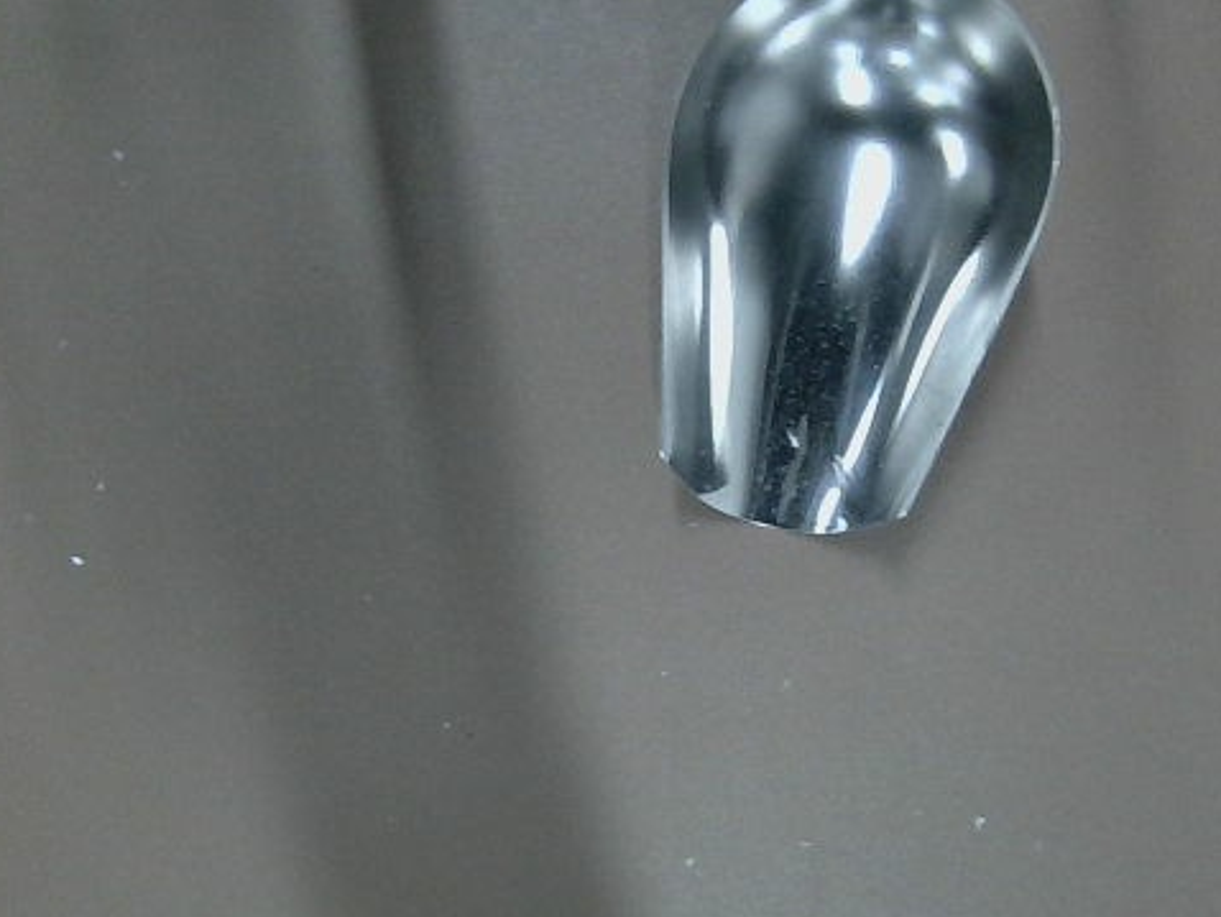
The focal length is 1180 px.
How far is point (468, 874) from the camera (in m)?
0.35
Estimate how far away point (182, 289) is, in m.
0.34
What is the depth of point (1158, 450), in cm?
33.3
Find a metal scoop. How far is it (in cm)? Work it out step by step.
Position in the image: (862, 167)
Edges: (666, 193), (1014, 288)
Size in pixels = √((1014 - 666)² + (288 - 193)²) = 361 px
Actual size ≈ 9.3 cm
Distance from the camera = focal length · actual size / size in pixels = 1180 · 9.3 / 361 = 30.4 cm
